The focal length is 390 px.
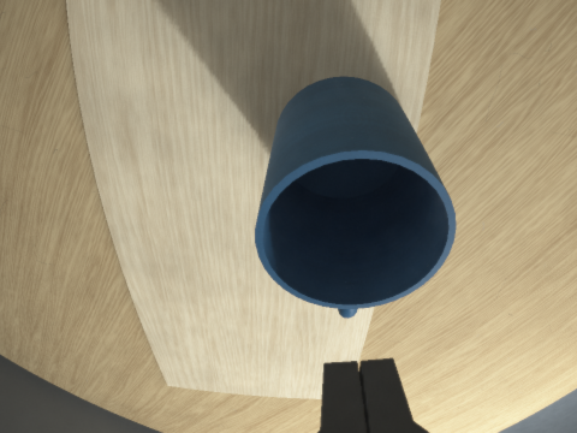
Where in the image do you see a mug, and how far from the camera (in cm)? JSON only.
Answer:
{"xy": [352, 205], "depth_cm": 22.8}

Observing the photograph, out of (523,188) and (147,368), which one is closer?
(523,188)

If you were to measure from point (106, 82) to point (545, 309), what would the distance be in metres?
0.399

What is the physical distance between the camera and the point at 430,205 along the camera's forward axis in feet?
0.540

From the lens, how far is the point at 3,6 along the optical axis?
0.172m

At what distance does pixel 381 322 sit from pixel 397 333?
2.3 centimetres

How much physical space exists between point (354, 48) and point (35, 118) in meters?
0.208

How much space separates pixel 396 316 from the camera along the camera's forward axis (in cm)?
31.0

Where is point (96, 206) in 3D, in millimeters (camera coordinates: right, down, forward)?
(-139, -7, 258)

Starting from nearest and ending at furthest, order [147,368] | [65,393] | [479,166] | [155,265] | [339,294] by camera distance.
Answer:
[339,294] → [479,166] → [155,265] → [147,368] → [65,393]

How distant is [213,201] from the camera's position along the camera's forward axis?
0.810ft

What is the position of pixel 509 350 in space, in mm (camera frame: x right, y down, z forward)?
(228, 141, 342)

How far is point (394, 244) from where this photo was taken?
0.185 meters

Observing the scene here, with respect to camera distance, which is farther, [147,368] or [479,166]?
[147,368]

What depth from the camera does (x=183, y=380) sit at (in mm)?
389

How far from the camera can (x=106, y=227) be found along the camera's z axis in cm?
26.9

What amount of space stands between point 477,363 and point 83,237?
1.291 feet

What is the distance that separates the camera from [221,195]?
244 mm
